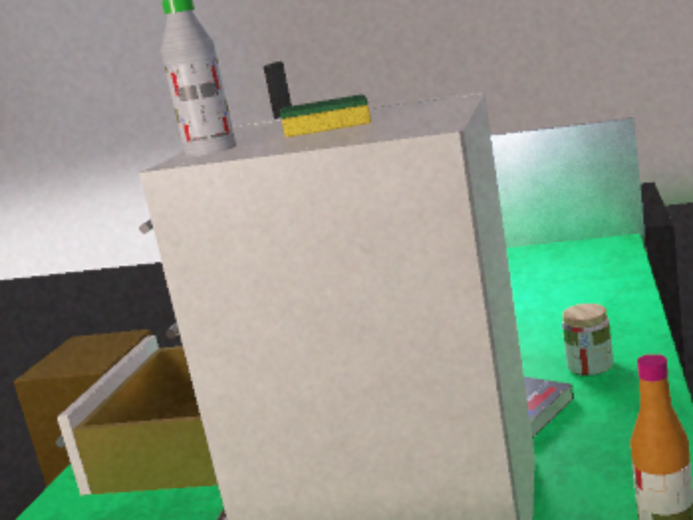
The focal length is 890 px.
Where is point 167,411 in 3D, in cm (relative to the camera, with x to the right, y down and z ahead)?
(-23.5, 20.1, 122.7)

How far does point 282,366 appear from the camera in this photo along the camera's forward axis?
3.010ft

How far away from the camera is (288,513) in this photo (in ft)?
3.189

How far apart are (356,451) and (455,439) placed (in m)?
0.105

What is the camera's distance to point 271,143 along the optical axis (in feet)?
3.050

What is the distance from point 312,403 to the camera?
0.924m

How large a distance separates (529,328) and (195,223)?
890 mm

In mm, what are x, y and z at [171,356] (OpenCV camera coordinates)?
(-229, 128, 1226)

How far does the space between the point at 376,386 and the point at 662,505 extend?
323mm

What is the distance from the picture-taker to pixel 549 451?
119.7 centimetres

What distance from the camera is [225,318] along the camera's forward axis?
91.4 centimetres

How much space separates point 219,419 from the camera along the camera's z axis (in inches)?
37.54

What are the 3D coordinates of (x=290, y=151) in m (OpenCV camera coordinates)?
(-0.052, -0.102, 0.854)

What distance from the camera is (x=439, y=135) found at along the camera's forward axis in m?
0.808

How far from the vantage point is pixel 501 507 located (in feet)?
2.999
